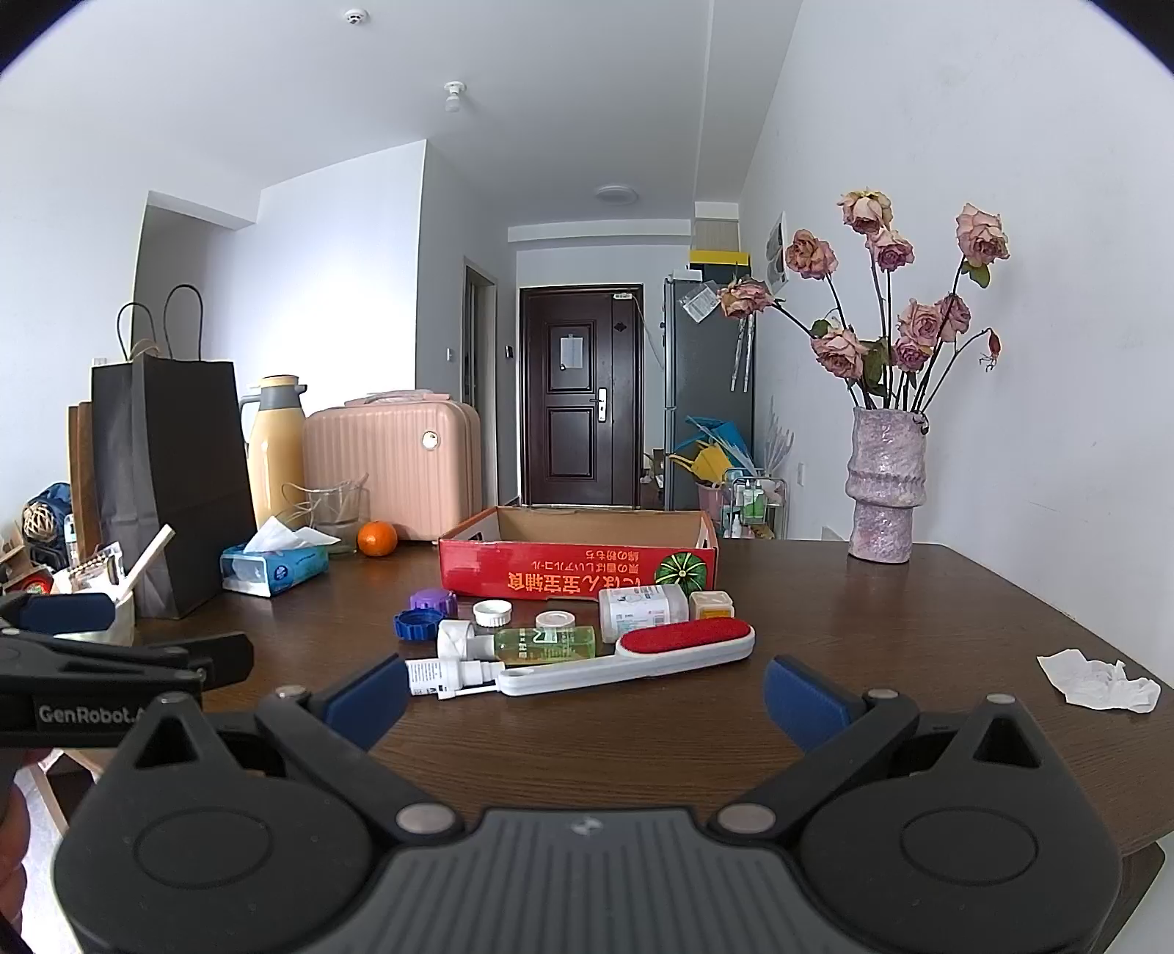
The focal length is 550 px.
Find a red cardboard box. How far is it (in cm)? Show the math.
Location: (507, 551)
Edge pixels: (439, 552), (717, 552)
Apparent size = 717 - 439 = 278 px
Physical size ≈ 32.5 cm
Distance = focal length × physical size / apparent size = 550 × 32.5 / 278 = 64.3 cm
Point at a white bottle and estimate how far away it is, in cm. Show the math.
Location: (629, 607)
Edge pixels: (600, 616), (688, 609)
Apparent size = √((688 - 600)² + (616 - 609)²) = 88 px
Physical size ≈ 8.4 cm
Distance = focal length × physical size / apparent size = 550 × 8.4 / 88 = 52.5 cm
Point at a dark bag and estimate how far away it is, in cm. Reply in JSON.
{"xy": [169, 442], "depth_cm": 52.9}
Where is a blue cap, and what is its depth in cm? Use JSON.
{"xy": [413, 624], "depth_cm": 52.9}
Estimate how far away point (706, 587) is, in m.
0.607
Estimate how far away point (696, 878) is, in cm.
4.6
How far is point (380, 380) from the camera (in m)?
3.014
